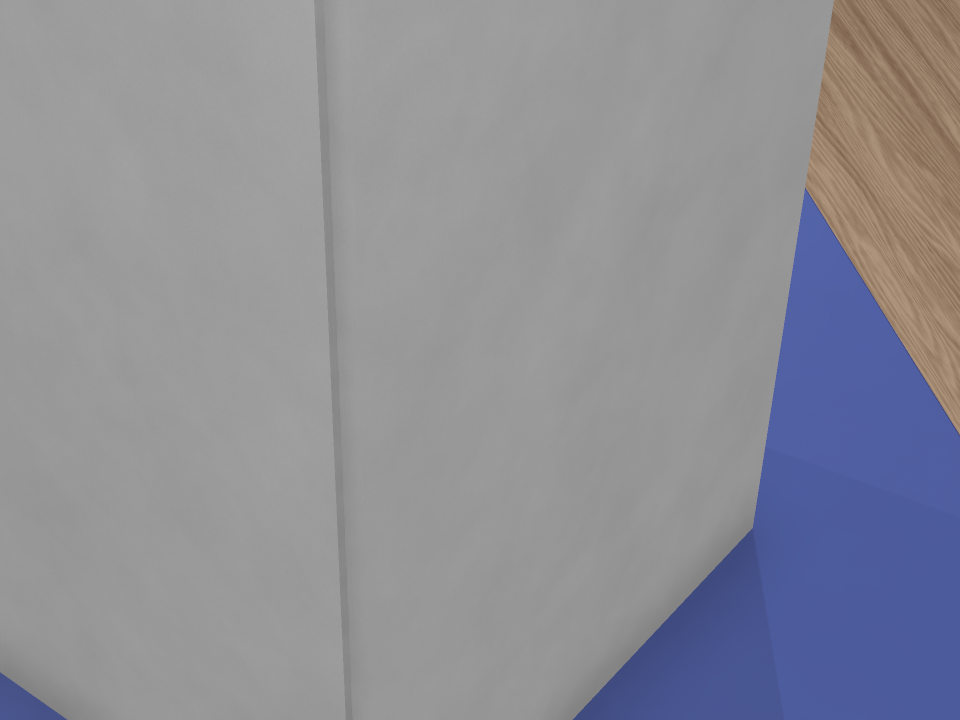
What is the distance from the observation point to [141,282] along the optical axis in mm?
612

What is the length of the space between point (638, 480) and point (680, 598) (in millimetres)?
123

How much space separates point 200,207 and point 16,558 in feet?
0.88

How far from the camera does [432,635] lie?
68.5 centimetres

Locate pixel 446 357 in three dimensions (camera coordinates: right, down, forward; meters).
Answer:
(-0.011, -0.001, 0.608)

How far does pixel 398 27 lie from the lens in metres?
0.51

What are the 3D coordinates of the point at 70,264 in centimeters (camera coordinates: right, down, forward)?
(-13.6, -3.2, 63.3)

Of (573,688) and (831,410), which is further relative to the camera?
(831,410)

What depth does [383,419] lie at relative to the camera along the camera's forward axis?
1.941 feet

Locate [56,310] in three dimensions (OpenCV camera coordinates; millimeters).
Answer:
(-146, -17, 655)

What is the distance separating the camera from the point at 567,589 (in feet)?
2.53

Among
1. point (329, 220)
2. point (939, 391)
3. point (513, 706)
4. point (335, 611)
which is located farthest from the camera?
point (939, 391)

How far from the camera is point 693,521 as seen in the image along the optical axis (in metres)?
0.86

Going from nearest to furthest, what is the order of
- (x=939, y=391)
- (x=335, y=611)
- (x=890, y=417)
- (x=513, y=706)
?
(x=335, y=611) < (x=513, y=706) < (x=890, y=417) < (x=939, y=391)

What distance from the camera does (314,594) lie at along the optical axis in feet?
2.12

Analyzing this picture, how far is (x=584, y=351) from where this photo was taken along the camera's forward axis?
2.264 ft

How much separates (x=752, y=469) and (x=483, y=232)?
338mm

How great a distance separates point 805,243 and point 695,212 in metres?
0.41

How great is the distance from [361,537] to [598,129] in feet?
0.51

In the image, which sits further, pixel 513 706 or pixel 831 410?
pixel 831 410

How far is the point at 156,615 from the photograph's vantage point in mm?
726

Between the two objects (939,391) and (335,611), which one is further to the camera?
(939,391)

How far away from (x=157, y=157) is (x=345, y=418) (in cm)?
9.7
